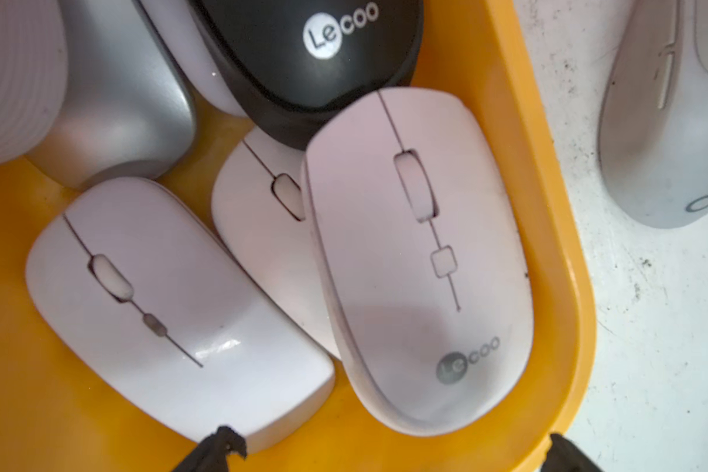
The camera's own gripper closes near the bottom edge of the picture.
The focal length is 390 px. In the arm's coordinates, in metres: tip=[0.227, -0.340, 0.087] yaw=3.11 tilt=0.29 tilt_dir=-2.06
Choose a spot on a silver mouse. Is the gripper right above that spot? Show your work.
Silver mouse: pixel (112, 75)
Spot straight below the gripper: (377, 424)
Error right in the image ~ -0.071 m
Error up in the image ~ 0.089 m
Image right, in the arm's axes = (cos(yaw), sin(yaw)) = (cos(3.11), sin(3.11)) = (-1.000, 0.032)
Image up, in the arm's axes = (-sin(yaw), cos(yaw)) = (-0.032, -1.000)
Move = error right * image right + error up * image up = -0.071 * (-1.000, 0.032) + 0.089 * (-0.032, -1.000) = (0.068, -0.091) m
Goal = tip + move = (0.227, -0.340) + (0.068, -0.091) = (0.295, -0.431) m
Length of the move = sqrt(0.068**2 + (-0.091)**2) = 0.114 m
Lined up (within 0.02 m)? 0.114 >= 0.02, so no
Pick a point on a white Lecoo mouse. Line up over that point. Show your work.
White Lecoo mouse: pixel (420, 269)
Spot straight below the gripper: (377, 424)
Error right in the image ~ 0.012 m
Error up in the image ~ 0.041 m
Image right, in the arm's axes = (cos(yaw), sin(yaw)) = (cos(3.11), sin(3.11)) = (-1.000, 0.032)
Image up, in the arm's axes = (-sin(yaw), cos(yaw)) = (-0.032, -1.000)
Move = error right * image right + error up * image up = 0.012 * (-1.000, 0.032) + 0.041 * (-0.032, -1.000) = (-0.013, -0.041) m
Goal = tip + move = (0.227, -0.340) + (-0.013, -0.041) = (0.214, -0.381) m
Length of the move = sqrt((-0.013)**2 + (-0.041)**2) = 0.043 m
Lined up to begin with (within 0.02 m)? 0.043 >= 0.02, so no
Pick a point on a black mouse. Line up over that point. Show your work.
Black mouse: pixel (301, 3)
Spot straight below the gripper: (377, 424)
Error right in the image ~ -0.016 m
Error up in the image ~ 0.101 m
Image right, in the arm's axes = (cos(yaw), sin(yaw)) = (cos(3.11), sin(3.11)) = (-1.000, 0.032)
Image up, in the arm's axes = (-sin(yaw), cos(yaw)) = (-0.032, -1.000)
Move = error right * image right + error up * image up = -0.016 * (-1.000, 0.032) + 0.101 * (-0.032, -1.000) = (0.013, -0.102) m
Goal = tip + move = (0.227, -0.340) + (0.013, -0.102) = (0.240, -0.442) m
Length of the move = sqrt(0.013**2 + (-0.102)**2) = 0.103 m
Lined up to begin with (within 0.02 m)? 0.103 >= 0.02, so no
